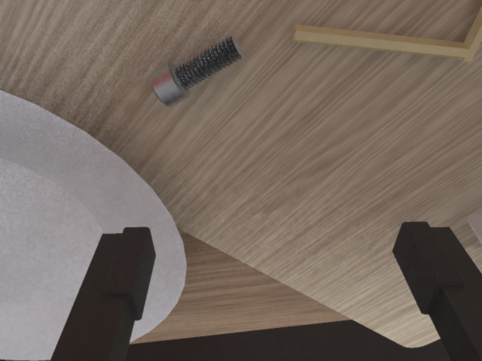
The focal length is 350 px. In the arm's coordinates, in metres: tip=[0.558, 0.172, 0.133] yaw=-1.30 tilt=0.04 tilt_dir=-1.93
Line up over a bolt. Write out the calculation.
Bolt: at (193, 71)
Where the gripper would land: (259, 146)
Offset right in the image ≈ -0.027 m
Offset up in the image ≈ 0.042 m
Image right, in the arm's axes = (cos(yaw), sin(yaw)) = (cos(-1.30), sin(-1.30)) = (0.267, -0.964)
Image up, in the arm's axes = (-sin(yaw), cos(yaw)) = (0.964, 0.267)
Move = offset right × image right + offset up × image up = -0.027 × (0.267, -0.964) + 0.042 × (0.964, 0.267) = (0.033, 0.037) m
Target = tip + move = (0.558, 0.172) + (0.033, 0.037) = (0.591, 0.209) m
Length of the move = √(0.033² + 0.037²) = 0.050 m
Lined up already (within 0.02 m)? 0.050 ≥ 0.02, so no
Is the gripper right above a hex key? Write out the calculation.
Hex key: at (393, 40)
Where the gripper would land: (259, 146)
Offset right in the image ≈ 0.051 m
Offset up in the image ≈ 0.049 m
Image right, in the arm's axes = (cos(yaw), sin(yaw)) = (cos(-1.30), sin(-1.30)) = (0.267, -0.964)
Image up, in the arm's axes = (-sin(yaw), cos(yaw)) = (0.964, 0.267)
Move = offset right × image right + offset up × image up = 0.051 × (0.267, -0.964) + 0.049 × (0.964, 0.267) = (0.061, -0.036) m
Target = tip + move = (0.558, 0.172) + (0.061, -0.036) = (0.619, 0.136) m
Length of the move = √(0.061² + (-0.036)²) = 0.071 m
Lined up (within 0.02 m)? 0.071 ≥ 0.02, so no
